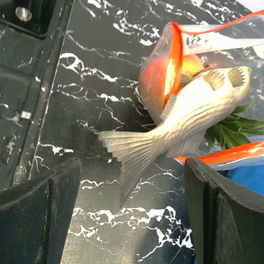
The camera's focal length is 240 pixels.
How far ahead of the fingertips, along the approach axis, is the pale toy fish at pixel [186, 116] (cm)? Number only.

5.3

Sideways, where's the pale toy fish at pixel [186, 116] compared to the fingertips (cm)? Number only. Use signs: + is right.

4.3

